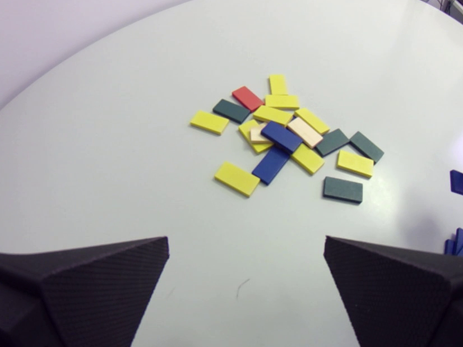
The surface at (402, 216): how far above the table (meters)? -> It's 0.000 metres up.
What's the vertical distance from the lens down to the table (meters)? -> It's 0.229 metres up.
